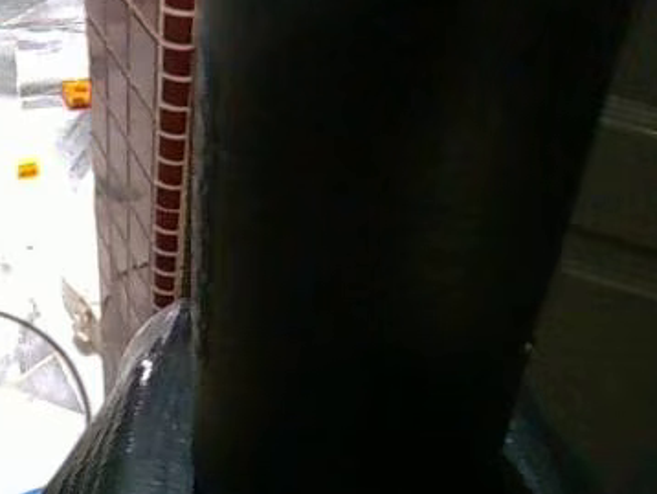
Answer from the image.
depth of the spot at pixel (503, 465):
2.5 in.
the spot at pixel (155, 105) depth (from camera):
17.4 in.
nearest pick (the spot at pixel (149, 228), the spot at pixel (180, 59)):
The spot at pixel (180, 59).
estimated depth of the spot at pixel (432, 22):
2.4 in.
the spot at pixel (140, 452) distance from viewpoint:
2.3 in.
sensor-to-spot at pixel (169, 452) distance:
2.3 in.
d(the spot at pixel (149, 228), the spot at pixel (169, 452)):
18.3 in.
